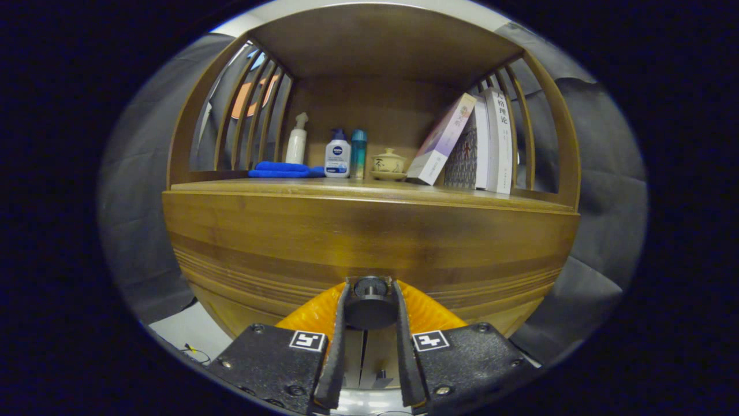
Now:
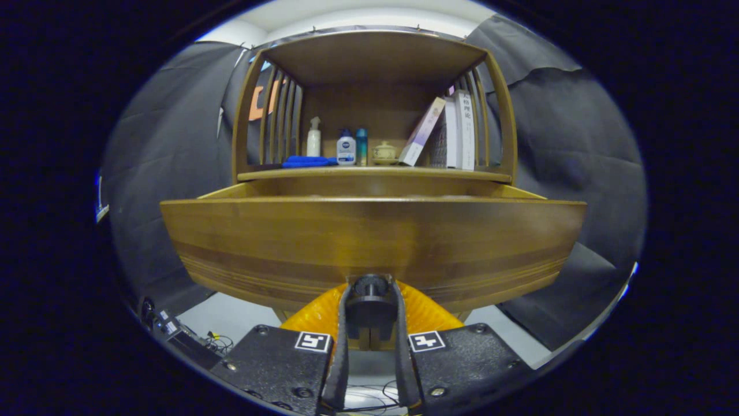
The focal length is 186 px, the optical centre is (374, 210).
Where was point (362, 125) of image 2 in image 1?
[361, 126]
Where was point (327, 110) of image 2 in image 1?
[319, 108]
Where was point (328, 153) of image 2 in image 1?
[313, 161]
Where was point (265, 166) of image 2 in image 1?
[220, 174]
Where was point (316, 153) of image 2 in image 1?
[298, 160]
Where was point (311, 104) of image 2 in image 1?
[300, 99]
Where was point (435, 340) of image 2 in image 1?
on the gripper
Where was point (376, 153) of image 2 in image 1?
[377, 164]
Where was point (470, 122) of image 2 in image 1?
[507, 130]
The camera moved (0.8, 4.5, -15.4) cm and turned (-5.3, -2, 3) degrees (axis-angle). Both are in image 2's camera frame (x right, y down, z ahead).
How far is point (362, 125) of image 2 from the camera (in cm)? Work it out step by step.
Match in image 1: (361, 126)
Lens distortion: too large to triangulate
Estimated depth: about 57.1 cm
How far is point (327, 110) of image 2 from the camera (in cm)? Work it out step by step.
Match in image 1: (319, 108)
Lens distortion: too large to triangulate
Estimated depth: about 55.1 cm
